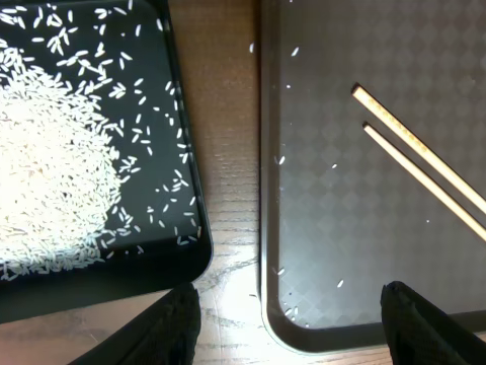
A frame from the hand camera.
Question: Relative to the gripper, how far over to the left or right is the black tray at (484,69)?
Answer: That's 154 mm right.

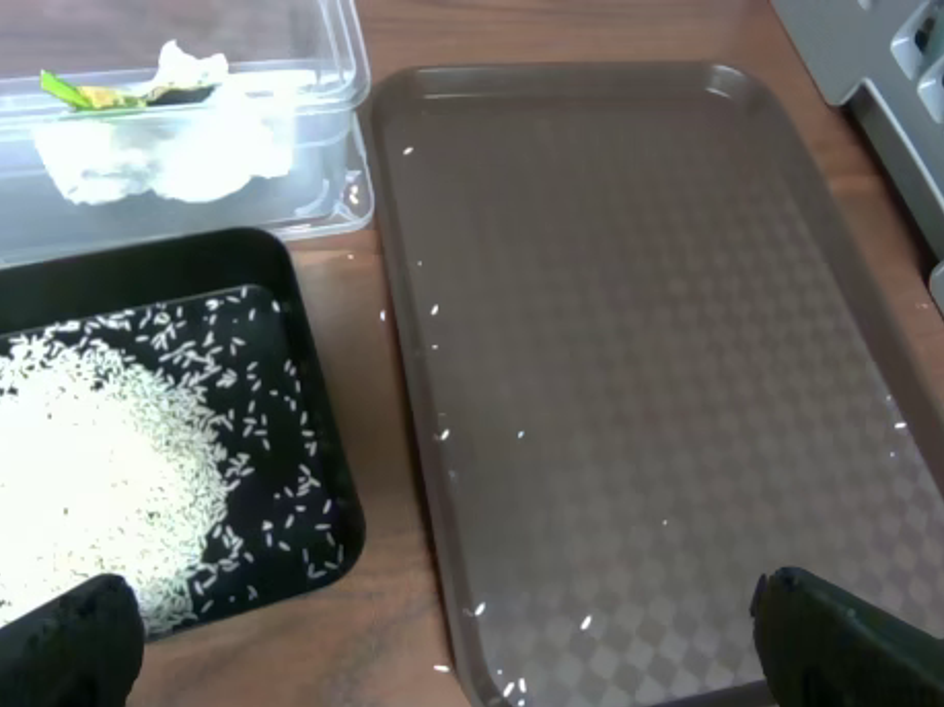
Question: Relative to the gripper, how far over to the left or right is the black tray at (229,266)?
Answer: That's 116 mm left.

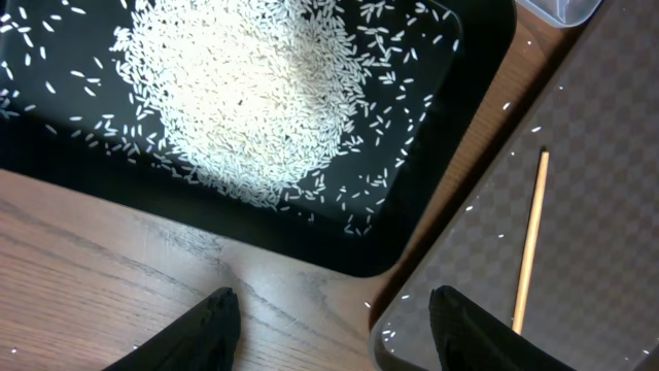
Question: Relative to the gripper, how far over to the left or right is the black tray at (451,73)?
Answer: That's 80 mm right.

